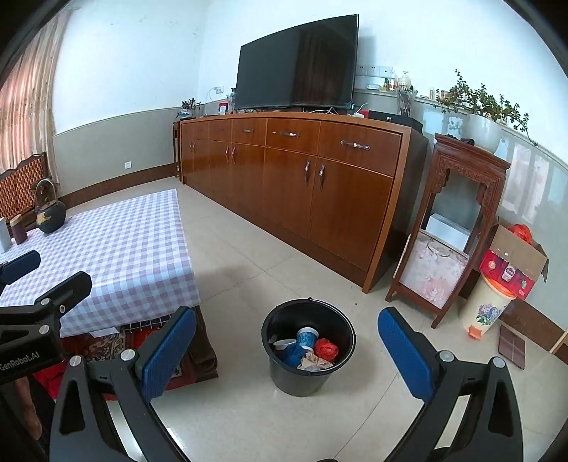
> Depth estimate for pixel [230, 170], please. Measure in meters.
~1.549 meters.
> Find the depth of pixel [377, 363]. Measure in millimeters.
~632 millimeters.
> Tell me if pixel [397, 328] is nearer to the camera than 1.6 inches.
No.
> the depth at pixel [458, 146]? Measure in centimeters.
~52.9 centimeters.
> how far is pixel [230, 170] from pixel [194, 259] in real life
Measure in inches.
~29.4 inches.
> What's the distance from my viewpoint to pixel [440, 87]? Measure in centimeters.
~73.9 centimeters.
